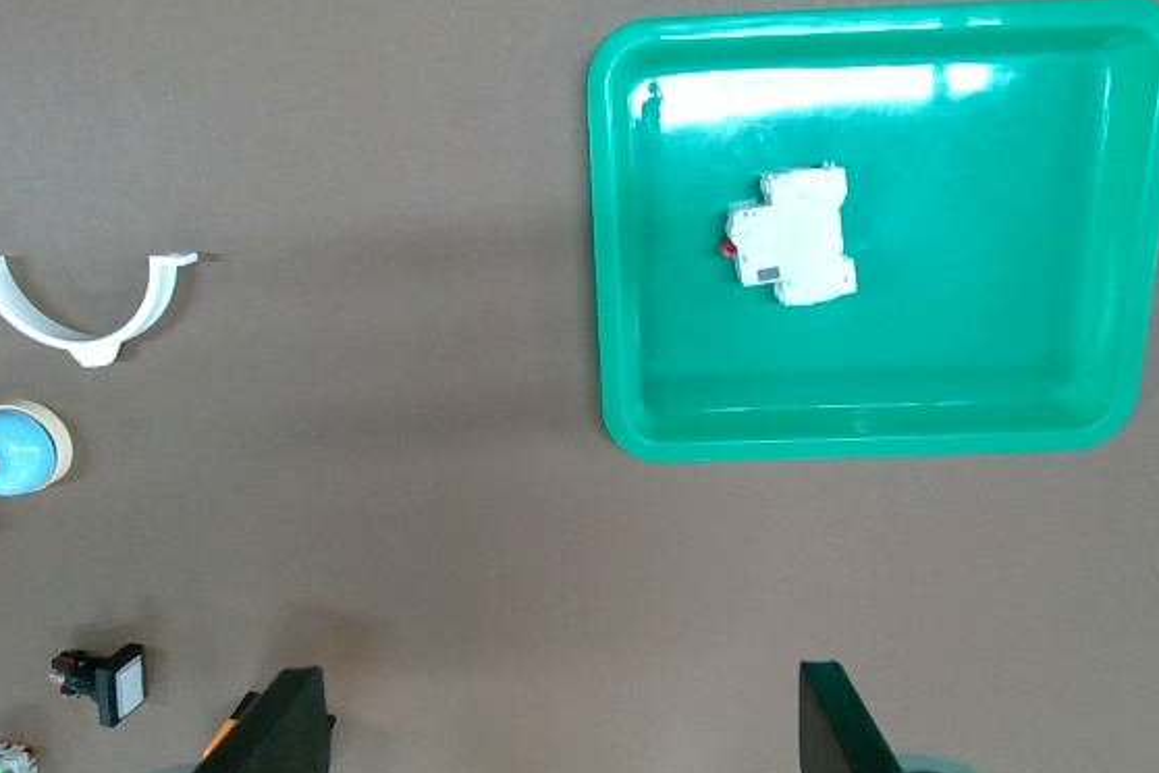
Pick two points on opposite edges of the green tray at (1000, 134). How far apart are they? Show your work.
Physical size ≈ 26.4 cm
Opposite edges: (883, 9), (903, 454)
Size in the image = √((903 − 883)² + (454 − 9)²) = 445 px
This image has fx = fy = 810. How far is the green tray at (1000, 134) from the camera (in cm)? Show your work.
Depth = focal length × physical size ÷ size in the image = 810 × 26.4 ÷ 445 = 48.1 cm
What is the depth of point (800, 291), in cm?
47.3
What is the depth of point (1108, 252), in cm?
48.7
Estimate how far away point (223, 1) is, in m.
0.47
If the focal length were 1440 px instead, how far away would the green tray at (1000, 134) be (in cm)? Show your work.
Depth = focal length × physical size ÷ size in the image = 1440 × 26.4 ÷ 445 = 85.4 cm
